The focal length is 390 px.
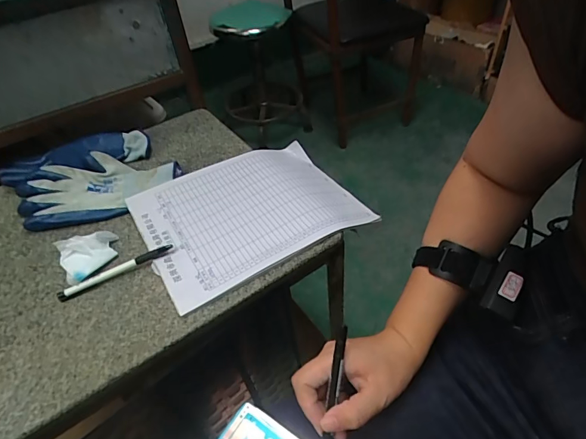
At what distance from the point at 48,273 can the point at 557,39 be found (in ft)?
1.78

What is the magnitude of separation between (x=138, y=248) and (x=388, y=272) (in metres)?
0.72

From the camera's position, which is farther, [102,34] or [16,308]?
[102,34]

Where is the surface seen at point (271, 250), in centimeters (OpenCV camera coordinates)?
(-2.5, 3.7, 46.1)

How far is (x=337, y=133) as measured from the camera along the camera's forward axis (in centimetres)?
145.6

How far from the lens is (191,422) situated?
0.49m

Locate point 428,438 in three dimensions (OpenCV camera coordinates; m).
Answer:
(0.120, 0.194, 0.341)

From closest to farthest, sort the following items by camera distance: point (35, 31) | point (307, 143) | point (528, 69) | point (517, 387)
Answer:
point (528, 69) < point (517, 387) < point (35, 31) < point (307, 143)

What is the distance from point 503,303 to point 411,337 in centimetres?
8.7

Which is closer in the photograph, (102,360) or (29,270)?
(102,360)

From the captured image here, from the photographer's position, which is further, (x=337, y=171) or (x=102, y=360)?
(x=337, y=171)

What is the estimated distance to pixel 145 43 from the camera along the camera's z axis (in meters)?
0.63

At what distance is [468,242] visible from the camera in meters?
0.35

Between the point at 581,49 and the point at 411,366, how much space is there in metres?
0.27

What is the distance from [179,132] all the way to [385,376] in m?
0.53

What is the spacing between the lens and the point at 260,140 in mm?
1619

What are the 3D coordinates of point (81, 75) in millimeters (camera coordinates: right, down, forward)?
(-322, -219, 594)

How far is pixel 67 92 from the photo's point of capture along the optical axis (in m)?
0.60

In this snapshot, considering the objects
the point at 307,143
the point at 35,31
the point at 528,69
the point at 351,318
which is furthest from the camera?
the point at 307,143

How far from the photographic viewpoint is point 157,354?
39.4cm

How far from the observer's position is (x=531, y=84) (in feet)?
0.79

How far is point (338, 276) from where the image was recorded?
0.54 metres

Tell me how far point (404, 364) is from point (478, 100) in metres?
1.57
